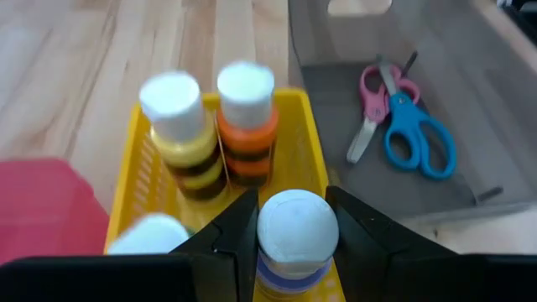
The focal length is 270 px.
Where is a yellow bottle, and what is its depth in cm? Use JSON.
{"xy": [183, 131], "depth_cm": 12.6}
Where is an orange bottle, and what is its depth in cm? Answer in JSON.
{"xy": [247, 114], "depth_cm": 12.6}
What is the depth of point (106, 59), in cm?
28.0
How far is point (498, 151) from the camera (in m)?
0.233
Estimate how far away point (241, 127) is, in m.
0.135
